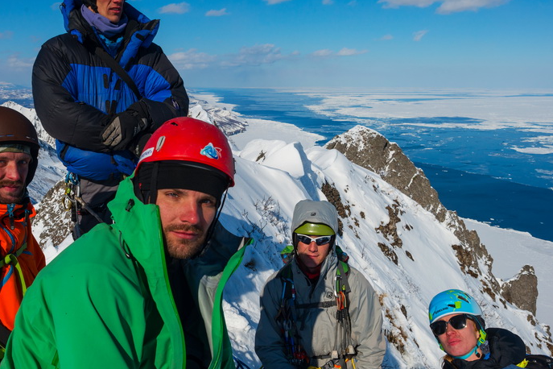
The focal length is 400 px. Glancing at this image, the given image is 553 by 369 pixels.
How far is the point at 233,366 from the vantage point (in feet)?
9.99

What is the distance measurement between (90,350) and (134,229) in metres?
0.63

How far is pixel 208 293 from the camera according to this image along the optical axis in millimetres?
2474

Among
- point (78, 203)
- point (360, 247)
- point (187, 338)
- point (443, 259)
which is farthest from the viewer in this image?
point (443, 259)

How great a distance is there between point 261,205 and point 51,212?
254 inches

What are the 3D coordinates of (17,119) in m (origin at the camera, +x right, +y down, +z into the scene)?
(-2.23, -0.56, 3.32)

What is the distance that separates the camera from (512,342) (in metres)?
4.40

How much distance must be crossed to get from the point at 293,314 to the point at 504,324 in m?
22.2

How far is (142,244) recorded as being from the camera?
6.69 feet

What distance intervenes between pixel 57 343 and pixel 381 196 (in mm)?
25840

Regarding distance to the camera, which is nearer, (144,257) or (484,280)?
(144,257)

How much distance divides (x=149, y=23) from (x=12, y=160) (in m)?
2.29

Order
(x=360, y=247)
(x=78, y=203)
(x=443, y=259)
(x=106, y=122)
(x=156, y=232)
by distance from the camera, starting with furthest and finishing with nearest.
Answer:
1. (x=443, y=259)
2. (x=360, y=247)
3. (x=78, y=203)
4. (x=106, y=122)
5. (x=156, y=232)

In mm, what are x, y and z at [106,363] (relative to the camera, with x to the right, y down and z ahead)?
(-803, 848, 1789)

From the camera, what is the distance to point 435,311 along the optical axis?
4.68m

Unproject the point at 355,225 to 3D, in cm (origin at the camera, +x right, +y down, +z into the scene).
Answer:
(389, 208, 2080)

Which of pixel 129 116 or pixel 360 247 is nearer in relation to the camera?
pixel 129 116

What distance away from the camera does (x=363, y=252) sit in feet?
59.3

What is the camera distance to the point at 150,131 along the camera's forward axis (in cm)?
440

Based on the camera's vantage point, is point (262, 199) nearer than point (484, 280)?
Yes

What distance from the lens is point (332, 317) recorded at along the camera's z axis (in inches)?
190

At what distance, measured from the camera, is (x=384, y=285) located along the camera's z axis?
1609cm

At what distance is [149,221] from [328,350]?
357 cm
